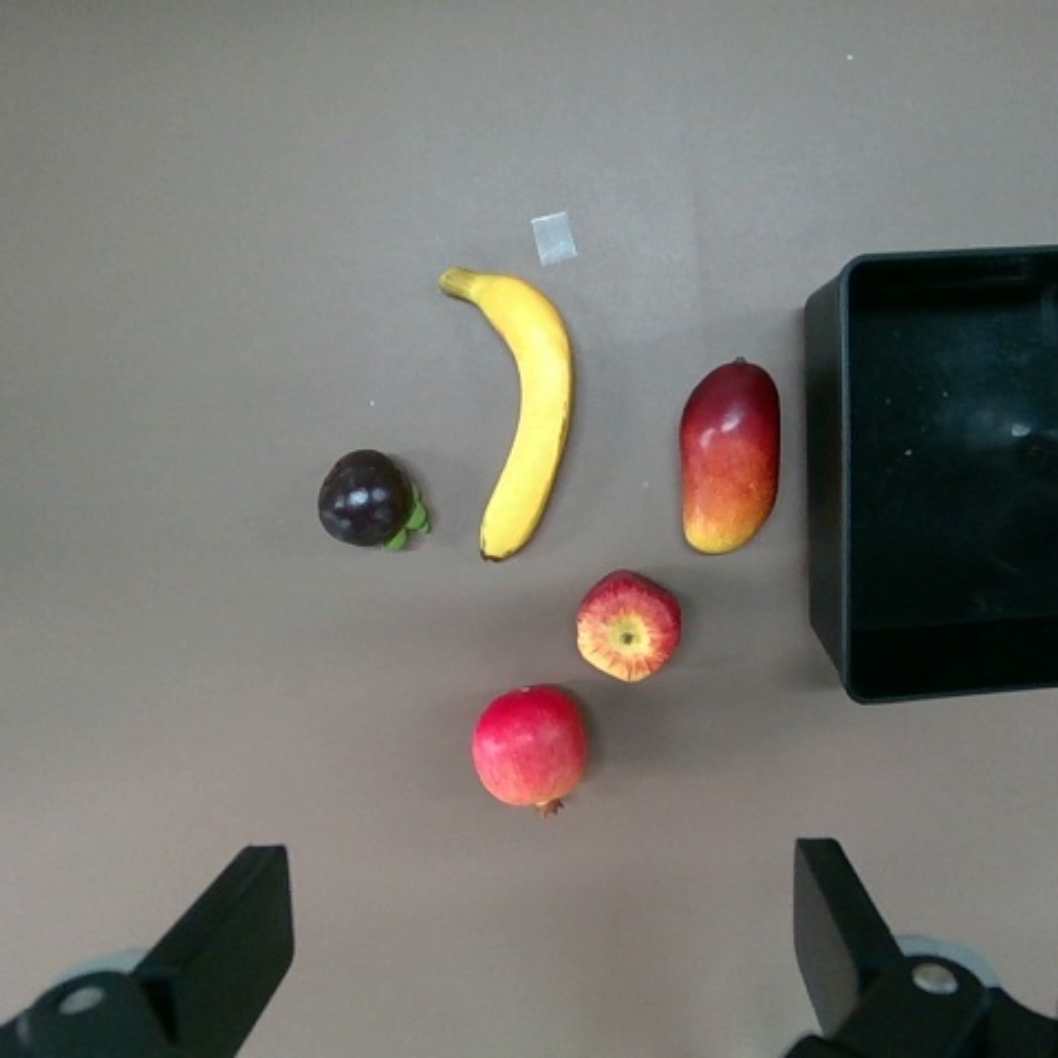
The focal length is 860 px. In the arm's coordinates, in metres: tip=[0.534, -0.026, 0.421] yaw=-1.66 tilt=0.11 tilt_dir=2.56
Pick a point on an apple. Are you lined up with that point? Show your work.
Apple: pixel (629, 624)
Spot straight below the gripper: (618, 515)
Offset right in the image ≈ 0.007 m
Offset up in the image ≈ -0.061 m
Image right, in the arm's axes = (cos(yaw), sin(yaw)) = (cos(-1.66), sin(-1.66)) = (-0.089, -0.996)
Image up, in the arm's axes = (-sin(yaw), cos(yaw)) = (0.996, -0.089)
Move = offset right * image right + offset up * image up = 0.007 * (-0.089, -0.996) + (-0.061) * (0.996, -0.089) = (-0.061, -0.002) m
New position = tip + move = (0.534, -0.026) + (-0.061, -0.002) = (0.473, -0.028) m
Length of the move = sqrt((-0.061)^2 + (-0.002)^2) = 0.061 m
Lined up (within 0.02 m)? 0.061 >= 0.02, so no
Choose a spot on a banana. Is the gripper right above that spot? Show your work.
Banana: pixel (525, 406)
Spot straight below the gripper: (618, 515)
Offset right in the image ≈ -0.057 m
Offset up in the image ≈ 0.076 m
Image right, in the arm's axes = (cos(yaw), sin(yaw)) = (cos(-1.66), sin(-1.66)) = (-0.089, -0.996)
Image up, in the arm's axes = (-sin(yaw), cos(yaw)) = (0.996, -0.089)
Move = offset right * image right + offset up * image up = -0.057 * (-0.089, -0.996) + 0.076 * (0.996, -0.089) = (0.081, 0.050) m
New position = tip + move = (0.534, -0.026) + (0.081, 0.050) = (0.615, 0.024) m
Length of the move = sqrt(0.081^2 + 0.050^2) = 0.095 m
Lined up (within 0.02 m)? 0.095 >= 0.02, so no
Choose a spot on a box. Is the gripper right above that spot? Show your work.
Box: pixel (838, 488)
Spot straight below the gripper: (618, 515)
Offset right in the image ≈ 0.130 m
Offset up in the image ≈ 0.028 m
Image right, in the arm's axes = (cos(yaw), sin(yaw)) = (cos(-1.66), sin(-1.66)) = (-0.089, -0.996)
Image up, in the arm's axes = (-sin(yaw), cos(yaw)) = (0.996, -0.089)
Move = offset right * image right + offset up * image up = 0.130 * (-0.089, -0.996) + 0.028 * (0.996, -0.089) = (0.016, -0.132) m
New position = tip + move = (0.534, -0.026) + (0.016, -0.132) = (0.550, -0.158) m
Length of the move = sqrt(0.016^2 + (-0.132)^2) = 0.133 m
Lined up (within 0.02 m)? 0.133 >= 0.02, so no
